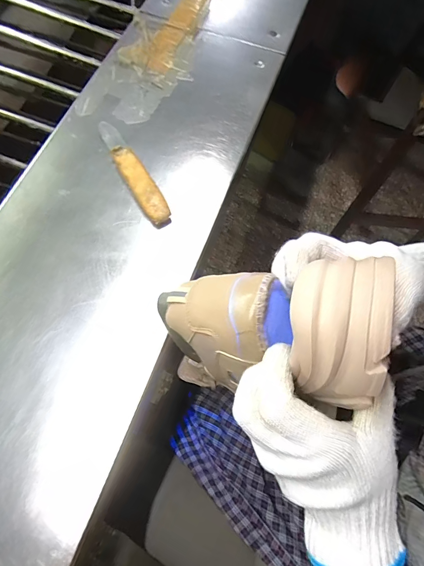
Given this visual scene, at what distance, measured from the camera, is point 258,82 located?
493mm

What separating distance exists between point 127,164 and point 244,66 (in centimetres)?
24.8

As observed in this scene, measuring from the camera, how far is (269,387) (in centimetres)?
24.2

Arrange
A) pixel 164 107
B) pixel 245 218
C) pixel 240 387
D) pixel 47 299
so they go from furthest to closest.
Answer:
pixel 245 218 → pixel 164 107 → pixel 47 299 → pixel 240 387

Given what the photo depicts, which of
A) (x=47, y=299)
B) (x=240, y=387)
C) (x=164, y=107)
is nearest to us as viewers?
(x=240, y=387)

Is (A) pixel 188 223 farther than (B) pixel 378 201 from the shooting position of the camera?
No

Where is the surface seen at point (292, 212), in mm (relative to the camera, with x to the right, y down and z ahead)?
(297, -260, 1276)

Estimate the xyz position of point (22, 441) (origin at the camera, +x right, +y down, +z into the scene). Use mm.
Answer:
(-170, 142, 311)

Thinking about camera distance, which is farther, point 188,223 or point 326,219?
point 326,219

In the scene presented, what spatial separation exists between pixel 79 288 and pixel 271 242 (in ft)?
3.10

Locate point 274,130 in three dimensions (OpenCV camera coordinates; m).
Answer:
(0.227, -0.556, 1.264)

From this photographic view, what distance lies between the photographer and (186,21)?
519 millimetres

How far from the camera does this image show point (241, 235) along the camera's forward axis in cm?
122.4

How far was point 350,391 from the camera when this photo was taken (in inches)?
9.26

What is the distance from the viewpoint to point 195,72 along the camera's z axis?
488mm

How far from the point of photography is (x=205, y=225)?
407 mm

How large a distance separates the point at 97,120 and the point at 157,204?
15.9 cm

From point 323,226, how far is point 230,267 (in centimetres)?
39.0

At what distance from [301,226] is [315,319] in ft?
3.54

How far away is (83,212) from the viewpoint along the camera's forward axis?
39.7 centimetres

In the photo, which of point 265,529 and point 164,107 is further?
point 164,107

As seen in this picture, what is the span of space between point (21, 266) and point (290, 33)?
20.56 inches

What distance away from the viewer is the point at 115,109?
45.7 cm
